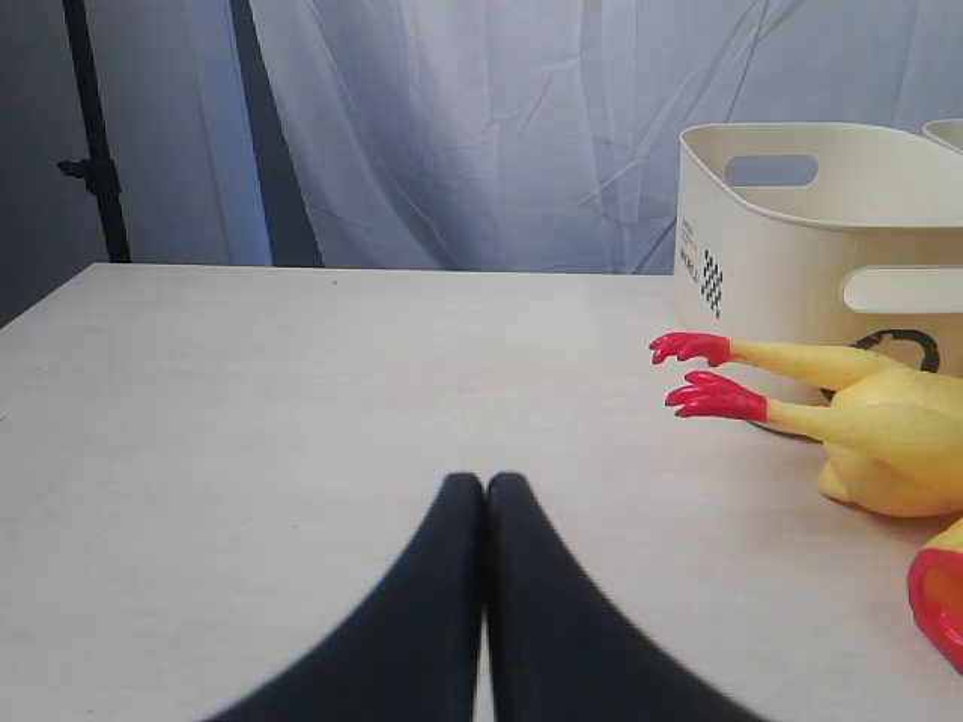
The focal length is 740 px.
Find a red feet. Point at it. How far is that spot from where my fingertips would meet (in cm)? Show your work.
Where the fingertips would meet: pixel (490, 524), depth ≈ 12.0 cm
Red feet: pixel (710, 394), depth ≈ 35.4 cm
Forward = object depth - fingertip depth = 35.4 - 12.0 = 23.4 cm
Right of the fingertips ≈ 10.8 cm
Down from the fingertips ≈ 0.0 cm
Straight-line distance = √(forward² + right² + down²) = √(23.4² + 10.8² + 0.0²) = 25.8 cm
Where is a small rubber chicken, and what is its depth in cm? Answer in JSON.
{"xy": [888, 429], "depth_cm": 35.3}
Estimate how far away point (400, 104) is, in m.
0.837
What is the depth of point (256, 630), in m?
0.340
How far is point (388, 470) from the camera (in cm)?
44.1
